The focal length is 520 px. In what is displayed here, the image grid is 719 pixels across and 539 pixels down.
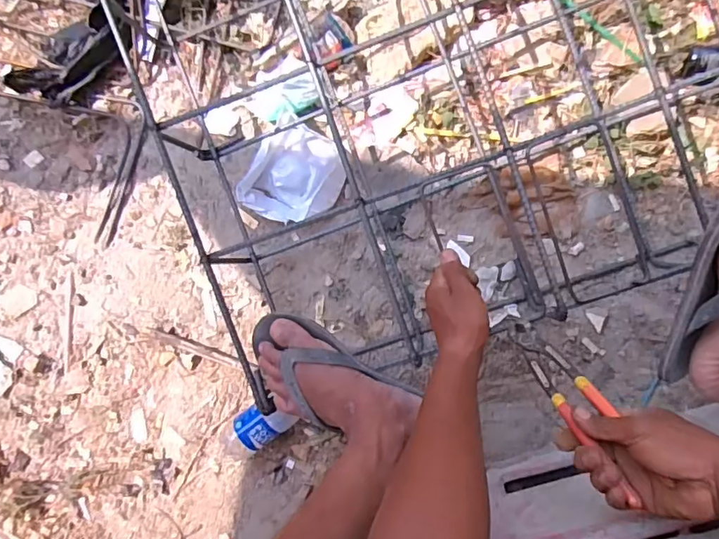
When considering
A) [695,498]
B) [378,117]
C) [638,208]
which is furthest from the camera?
[378,117]

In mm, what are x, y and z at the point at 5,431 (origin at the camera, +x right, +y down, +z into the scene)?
(-606, 278, 907)

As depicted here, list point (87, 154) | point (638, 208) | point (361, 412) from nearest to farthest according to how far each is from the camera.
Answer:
point (361, 412)
point (638, 208)
point (87, 154)

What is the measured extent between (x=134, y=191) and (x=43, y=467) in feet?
1.622

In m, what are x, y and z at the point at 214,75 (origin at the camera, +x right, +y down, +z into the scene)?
(-0.249, -0.335, 0.899)

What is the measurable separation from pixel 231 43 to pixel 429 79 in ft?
1.127

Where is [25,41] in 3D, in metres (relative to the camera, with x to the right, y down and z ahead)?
(-0.606, -0.415, 0.960)

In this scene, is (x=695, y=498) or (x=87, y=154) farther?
(x=87, y=154)

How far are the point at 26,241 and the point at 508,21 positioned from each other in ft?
2.952

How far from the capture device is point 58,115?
0.926m

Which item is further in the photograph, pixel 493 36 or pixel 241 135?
pixel 241 135

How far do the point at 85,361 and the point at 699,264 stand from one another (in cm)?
92.0

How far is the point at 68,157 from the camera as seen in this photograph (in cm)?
93.8

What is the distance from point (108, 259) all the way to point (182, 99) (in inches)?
12.17

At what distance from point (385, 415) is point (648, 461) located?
10.06 inches

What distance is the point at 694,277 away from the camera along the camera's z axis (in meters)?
0.520

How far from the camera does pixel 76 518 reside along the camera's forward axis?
88.0cm

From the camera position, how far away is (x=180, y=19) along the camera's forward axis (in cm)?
89.9

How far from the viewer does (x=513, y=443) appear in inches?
30.02

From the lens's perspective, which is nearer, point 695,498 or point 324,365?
point 695,498

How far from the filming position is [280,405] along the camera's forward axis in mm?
639

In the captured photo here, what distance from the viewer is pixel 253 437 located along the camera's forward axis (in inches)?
30.82

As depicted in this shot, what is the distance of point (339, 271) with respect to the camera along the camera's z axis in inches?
33.08
